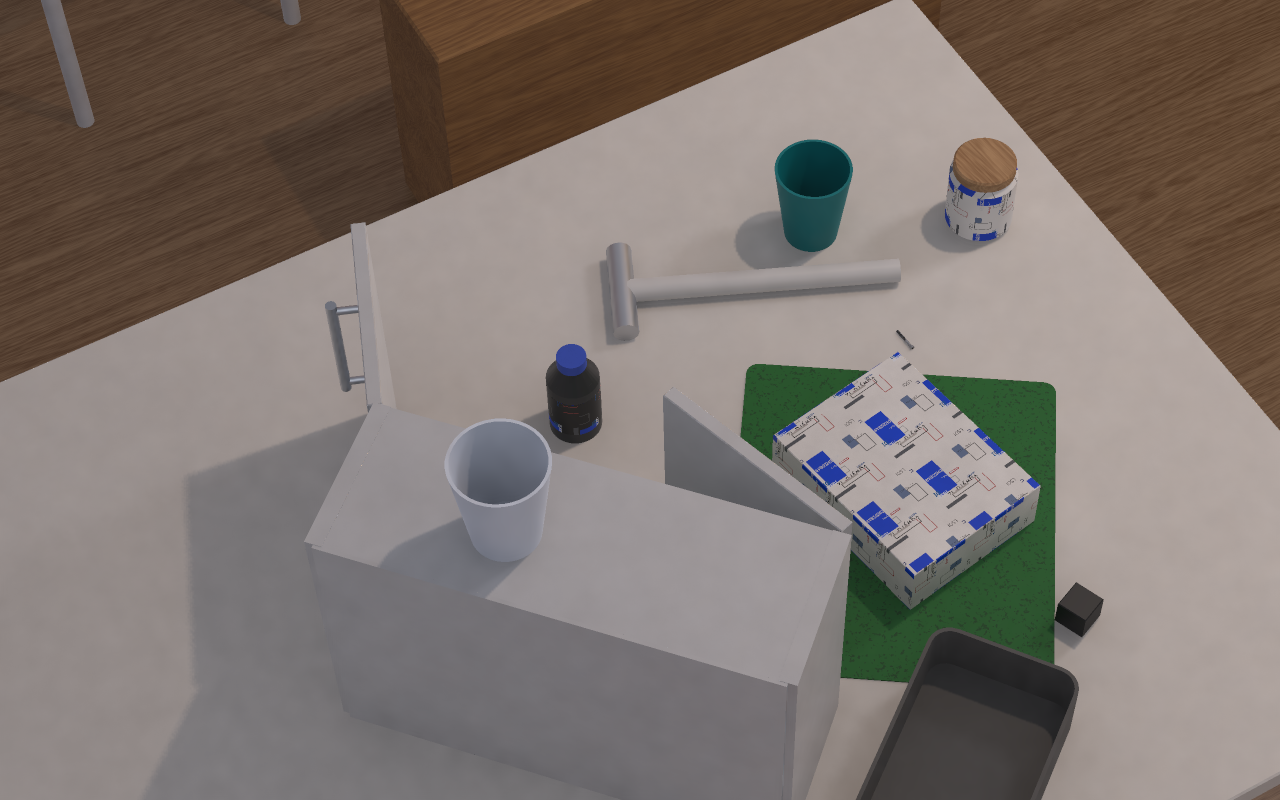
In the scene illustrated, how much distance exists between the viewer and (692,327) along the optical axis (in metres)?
2.75

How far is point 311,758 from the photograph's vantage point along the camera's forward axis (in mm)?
2466

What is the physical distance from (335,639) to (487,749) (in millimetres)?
187

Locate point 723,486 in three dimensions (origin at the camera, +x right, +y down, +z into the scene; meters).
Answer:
(0.075, 0.078, 2.360)

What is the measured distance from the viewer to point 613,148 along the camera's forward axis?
2.90 meters

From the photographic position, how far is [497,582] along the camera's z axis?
7.297 feet

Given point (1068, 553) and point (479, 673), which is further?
point (1068, 553)

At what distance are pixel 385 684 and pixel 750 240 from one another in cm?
68.8

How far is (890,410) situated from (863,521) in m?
0.13

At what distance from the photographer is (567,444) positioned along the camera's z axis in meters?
2.67

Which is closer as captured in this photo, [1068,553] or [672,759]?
[672,759]

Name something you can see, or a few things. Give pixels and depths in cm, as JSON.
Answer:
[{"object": "bottle", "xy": [574, 395], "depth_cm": 260.3}]

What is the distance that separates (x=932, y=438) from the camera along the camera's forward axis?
2.58 m

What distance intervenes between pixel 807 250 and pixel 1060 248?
0.27m

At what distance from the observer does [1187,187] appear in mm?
4051

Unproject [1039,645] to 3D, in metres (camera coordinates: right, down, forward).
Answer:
(0.382, 0.235, 2.517)

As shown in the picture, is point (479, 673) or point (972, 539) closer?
point (479, 673)

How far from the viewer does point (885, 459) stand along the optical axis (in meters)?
2.57
